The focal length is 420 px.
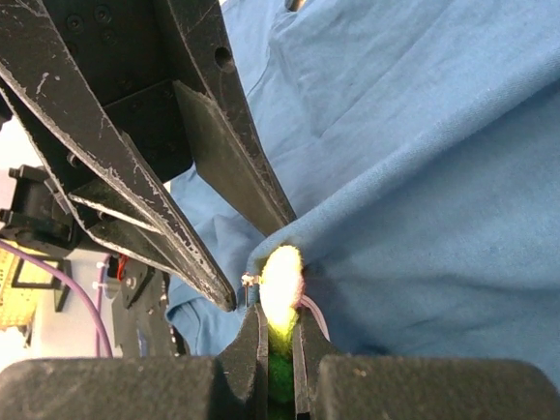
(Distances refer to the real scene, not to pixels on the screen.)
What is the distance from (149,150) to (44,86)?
0.218 ft

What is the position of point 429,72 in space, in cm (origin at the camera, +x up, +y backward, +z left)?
(7.4, -22.2, -8.0)

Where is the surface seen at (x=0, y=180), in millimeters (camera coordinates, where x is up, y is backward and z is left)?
(30, -433, 287)

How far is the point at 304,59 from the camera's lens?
30.2 cm

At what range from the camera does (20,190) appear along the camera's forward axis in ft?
1.457

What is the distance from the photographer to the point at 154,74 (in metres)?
0.175

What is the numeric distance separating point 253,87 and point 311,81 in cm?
9.4

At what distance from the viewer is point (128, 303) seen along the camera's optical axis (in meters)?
0.488

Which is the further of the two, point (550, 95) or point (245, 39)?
point (245, 39)

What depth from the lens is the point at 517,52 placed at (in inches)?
7.33

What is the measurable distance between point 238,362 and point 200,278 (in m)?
0.065

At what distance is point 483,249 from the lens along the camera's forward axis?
0.572 ft

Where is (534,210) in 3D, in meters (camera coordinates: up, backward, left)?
(0.000, -0.165, -0.102)

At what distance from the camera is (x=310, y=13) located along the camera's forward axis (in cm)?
30.4

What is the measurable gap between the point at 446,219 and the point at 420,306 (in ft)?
0.138

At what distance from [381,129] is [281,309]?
14.8 centimetres

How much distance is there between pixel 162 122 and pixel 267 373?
129 mm

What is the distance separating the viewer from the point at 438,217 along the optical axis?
192 mm

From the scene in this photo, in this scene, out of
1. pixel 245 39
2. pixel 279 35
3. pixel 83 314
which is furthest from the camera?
pixel 83 314

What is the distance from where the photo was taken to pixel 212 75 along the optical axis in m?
0.159

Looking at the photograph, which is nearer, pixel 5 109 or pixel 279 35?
pixel 5 109

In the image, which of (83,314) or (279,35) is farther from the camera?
(83,314)

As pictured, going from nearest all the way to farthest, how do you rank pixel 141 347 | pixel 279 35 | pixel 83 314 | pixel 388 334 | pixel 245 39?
1. pixel 388 334
2. pixel 279 35
3. pixel 245 39
4. pixel 141 347
5. pixel 83 314
